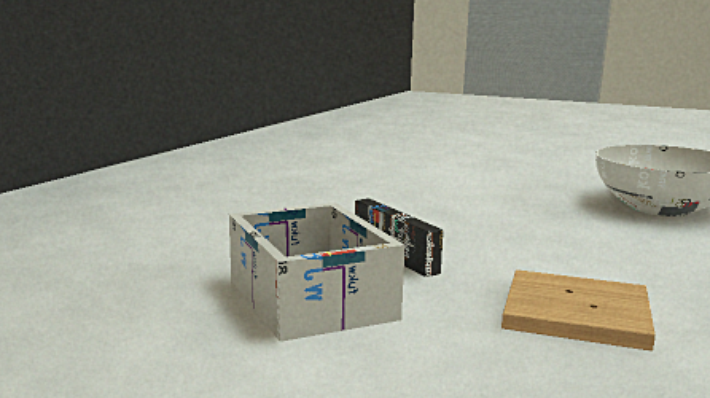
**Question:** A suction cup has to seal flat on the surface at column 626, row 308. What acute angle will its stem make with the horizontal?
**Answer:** 90°

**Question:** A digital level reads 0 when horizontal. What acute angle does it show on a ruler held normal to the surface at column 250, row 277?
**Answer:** 0°

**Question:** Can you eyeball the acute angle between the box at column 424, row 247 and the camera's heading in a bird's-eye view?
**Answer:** 32°

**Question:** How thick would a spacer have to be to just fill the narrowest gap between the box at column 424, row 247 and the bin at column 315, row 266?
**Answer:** 0.05 m

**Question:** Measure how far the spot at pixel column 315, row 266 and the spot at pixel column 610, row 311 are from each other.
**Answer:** 0.18 m

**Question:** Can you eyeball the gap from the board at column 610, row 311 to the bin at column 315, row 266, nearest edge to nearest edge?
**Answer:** 0.06 m

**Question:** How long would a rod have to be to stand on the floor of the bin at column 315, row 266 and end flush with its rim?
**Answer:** 0.04 m

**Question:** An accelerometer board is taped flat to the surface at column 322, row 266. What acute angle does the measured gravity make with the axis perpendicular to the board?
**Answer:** 90°

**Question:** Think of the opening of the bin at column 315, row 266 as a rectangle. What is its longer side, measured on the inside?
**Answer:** 0.09 m

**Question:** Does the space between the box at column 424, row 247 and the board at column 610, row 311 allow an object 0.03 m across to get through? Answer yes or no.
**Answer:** yes

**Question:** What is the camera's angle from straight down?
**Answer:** 75°

